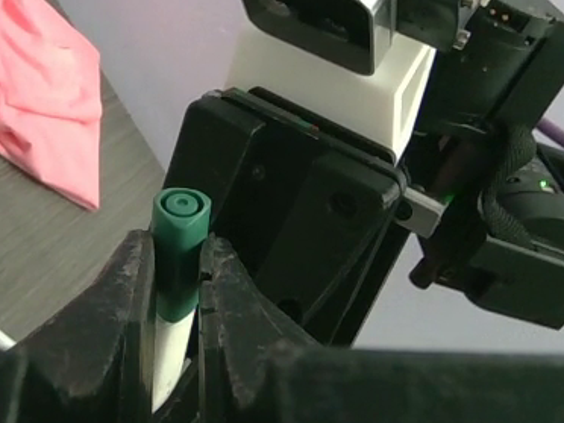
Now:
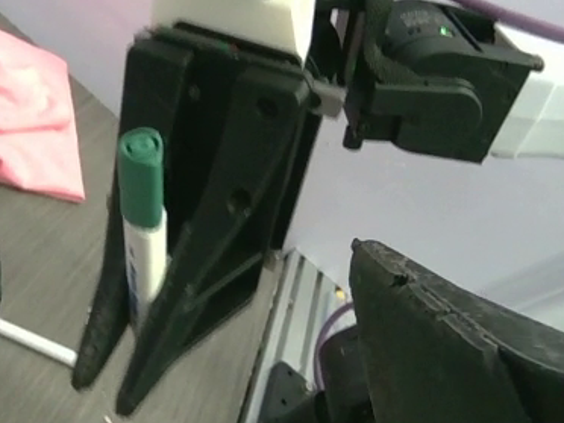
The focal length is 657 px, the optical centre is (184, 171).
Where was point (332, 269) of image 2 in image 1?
hidden
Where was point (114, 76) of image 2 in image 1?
[144, 83]
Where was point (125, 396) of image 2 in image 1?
moved
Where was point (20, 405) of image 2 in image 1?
out of view
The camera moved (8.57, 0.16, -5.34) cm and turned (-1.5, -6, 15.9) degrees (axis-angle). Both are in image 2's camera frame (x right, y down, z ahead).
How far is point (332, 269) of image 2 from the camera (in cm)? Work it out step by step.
Match in image 1: hidden, so can't triangulate
Estimated depth ≈ 80.0 cm
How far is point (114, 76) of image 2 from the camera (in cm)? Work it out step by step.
Match in image 1: (144, 83)
Lens distortion: small
Without the rotation = (144, 83) rotated by (1.5, 6, -15.9) degrees = (187, 71)
Parallax in x = 187 - 114 = 73 px
Pixels from centre = 187 - 184 = 3 px
Depth = (focal length * move right - pixels from centre * move ahead) / parallax = (657 * 8.57 - 3 * (-5.34)) / 73 = (5630.49 - (-16.02)) / 73 = 5646.51 / 73 = 77.3 cm
